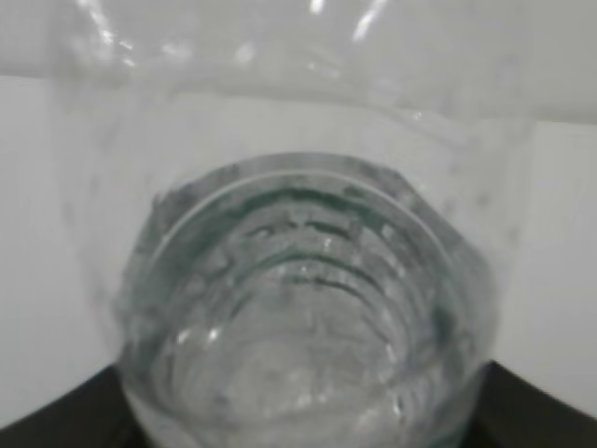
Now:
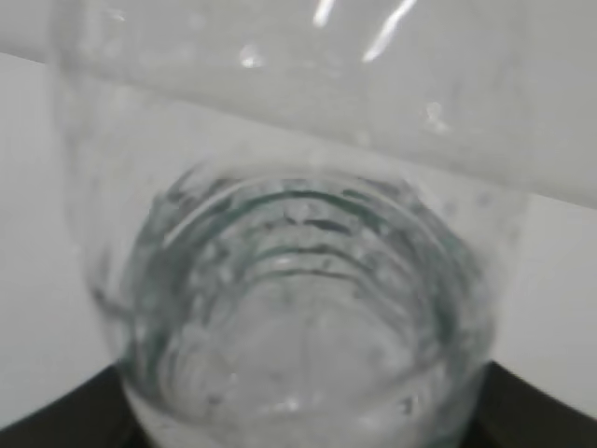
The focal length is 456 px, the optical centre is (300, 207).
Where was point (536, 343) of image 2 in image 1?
[584, 280]
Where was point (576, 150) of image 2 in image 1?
[584, 60]
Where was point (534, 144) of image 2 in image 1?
[533, 62]
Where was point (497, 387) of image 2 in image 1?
on the gripper
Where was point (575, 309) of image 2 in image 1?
out of view
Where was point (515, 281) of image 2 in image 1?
[542, 214]
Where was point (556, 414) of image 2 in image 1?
on the gripper
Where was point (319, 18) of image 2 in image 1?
out of view
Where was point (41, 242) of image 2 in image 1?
out of view
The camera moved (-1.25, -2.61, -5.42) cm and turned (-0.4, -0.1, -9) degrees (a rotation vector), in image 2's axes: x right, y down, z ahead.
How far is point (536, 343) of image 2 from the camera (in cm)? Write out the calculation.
Match in image 1: (584, 280)
Lens distortion: small
Corrected for the turn = (584, 280) rotated by (0.4, 0.1, 9) degrees = (570, 320)
Disparity in x = 570 - 536 = 34 px
Pixels from centre = 570 - 300 = 270 px
Depth = (focal length * move right - pixels from centre * move ahead) / disparity = (456 * (-1.25) - 270 * (-5.42)) / 34 = (-570 - (-1463.4)) / 34 = 893.4 / 34 = 26.3 cm
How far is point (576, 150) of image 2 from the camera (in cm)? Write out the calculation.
Match in image 1: (584, 60)
Lens distortion: small
Corrected for the turn = (584, 60) rotated by (0.4, 0.1, 9) degrees = (605, 103)
Disparity in y = 103 - 150 = -47 px
Pixels from centre = 103 - 207 = -104 px
Depth = (focal length * move down - pixels from centre * move ahead) / disparity = (456 * (-2.61) - (-104) * (-5.42)) / (-47) = (-1190.16 - 563.68) / (-47) = -1753.84 / (-47) = 37.3 cm
